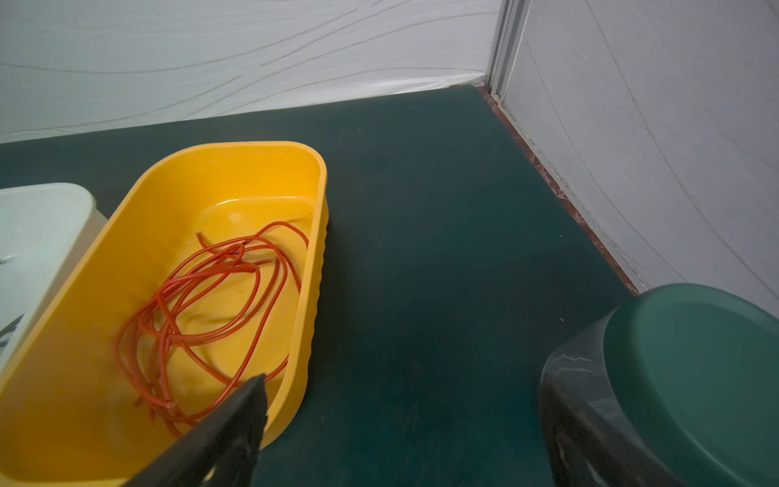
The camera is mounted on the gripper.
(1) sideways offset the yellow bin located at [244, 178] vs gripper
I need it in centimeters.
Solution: Left 16.0 centimeters
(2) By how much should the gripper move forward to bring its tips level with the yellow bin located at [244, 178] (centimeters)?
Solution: 21.5 centimeters
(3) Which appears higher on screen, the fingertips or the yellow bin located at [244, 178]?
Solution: The yellow bin located at [244, 178]
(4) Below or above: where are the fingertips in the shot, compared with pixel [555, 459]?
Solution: Above
